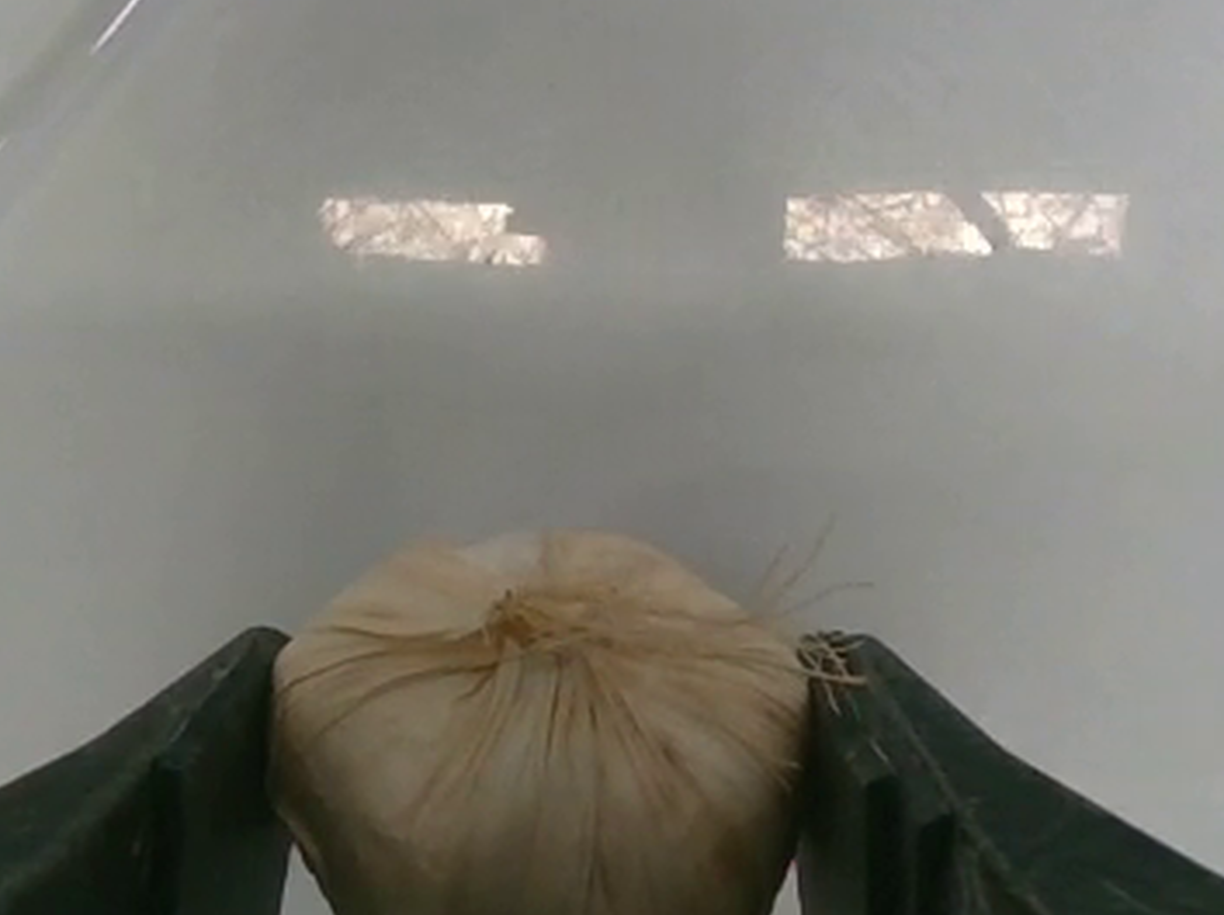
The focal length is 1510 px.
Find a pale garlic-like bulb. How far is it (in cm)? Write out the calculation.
Pixel: (535, 698)
Opposite edges: (275, 774), (795, 774)
Span in the image = 795 - 275 = 520 px
Real span: about 4.3 cm
Depth = focal length * real span / span in the image = 1510 * 4.3 / 520 = 12.5 cm
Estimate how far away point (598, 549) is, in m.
0.132
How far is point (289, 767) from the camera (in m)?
0.124
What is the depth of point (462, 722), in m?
0.118
